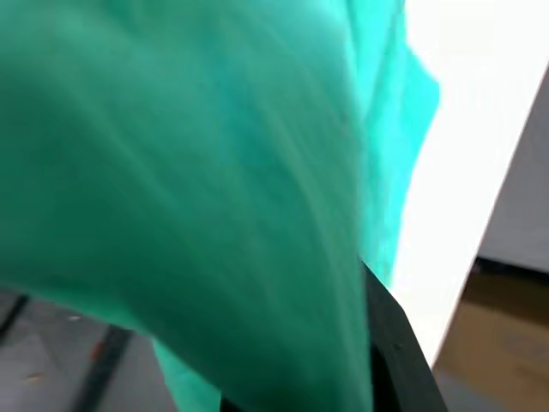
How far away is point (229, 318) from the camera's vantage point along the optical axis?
0.066m

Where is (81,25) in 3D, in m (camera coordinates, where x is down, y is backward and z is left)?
(-0.051, -0.094, 0.053)

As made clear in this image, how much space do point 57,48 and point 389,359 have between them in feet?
0.369

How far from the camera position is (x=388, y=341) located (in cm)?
6.5

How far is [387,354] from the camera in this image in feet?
0.206

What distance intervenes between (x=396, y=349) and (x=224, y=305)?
34 mm

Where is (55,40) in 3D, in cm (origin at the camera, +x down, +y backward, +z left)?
(-4.6, -9.3, 6.0)

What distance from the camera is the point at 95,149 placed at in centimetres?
9.1

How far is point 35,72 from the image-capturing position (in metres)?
0.092

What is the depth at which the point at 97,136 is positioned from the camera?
0.299 feet

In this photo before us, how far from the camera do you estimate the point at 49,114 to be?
0.093m

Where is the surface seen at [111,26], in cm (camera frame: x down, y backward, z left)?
(-5.0, -9.3, 4.4)

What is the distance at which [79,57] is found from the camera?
0.092 meters

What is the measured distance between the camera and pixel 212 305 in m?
0.067
